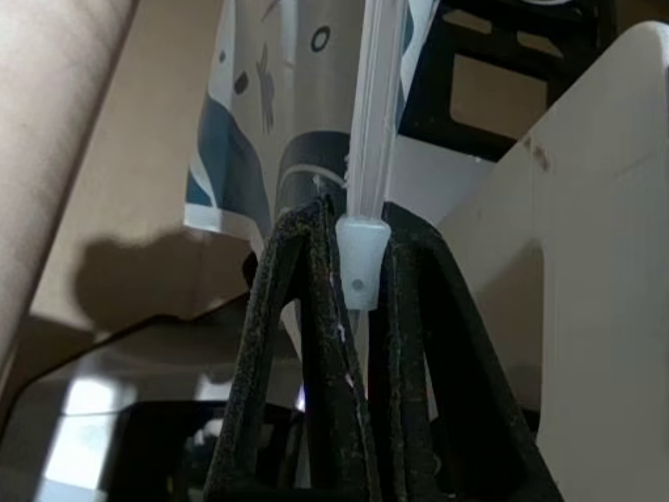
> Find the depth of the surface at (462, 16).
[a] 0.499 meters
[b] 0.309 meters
[a]
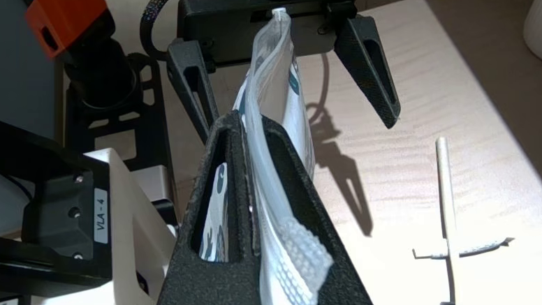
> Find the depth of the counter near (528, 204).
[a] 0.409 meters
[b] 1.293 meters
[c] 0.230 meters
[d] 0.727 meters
[a]
